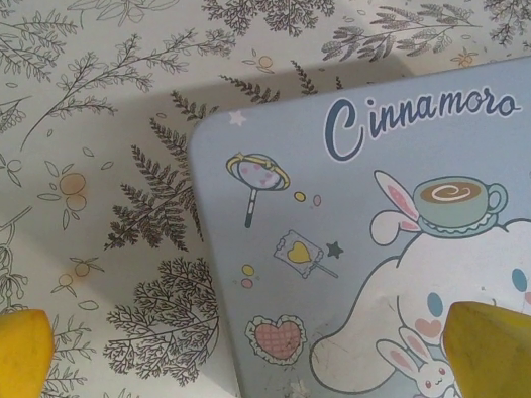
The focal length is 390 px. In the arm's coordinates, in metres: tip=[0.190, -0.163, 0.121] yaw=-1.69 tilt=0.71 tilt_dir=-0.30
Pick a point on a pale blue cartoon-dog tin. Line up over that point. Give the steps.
Pale blue cartoon-dog tin: at (367, 202)
Spot straight below the gripper: (230, 314)
Error right in the picture ≈ 0.048 m
Error up in the picture ≈ 0.037 m
Picture right, in the arm's axes = (cos(yaw), sin(yaw)) = (cos(-1.69), sin(-1.69)) = (-0.119, -0.993)
Picture up, in the arm's axes = (-sin(yaw), cos(yaw)) = (0.993, -0.119)
Move = error right · picture right + error up · picture up = 0.048 · (-0.119, -0.993) + 0.037 · (0.993, -0.119) = (0.031, -0.052) m
New position = tip + move = (0.190, -0.163) + (0.031, -0.052) = (0.221, -0.215) m
Length of the move = √(0.031² + (-0.052)²) = 0.061 m
Lined up before the move (within 0.02 m)? 0.061 ≥ 0.02, so no
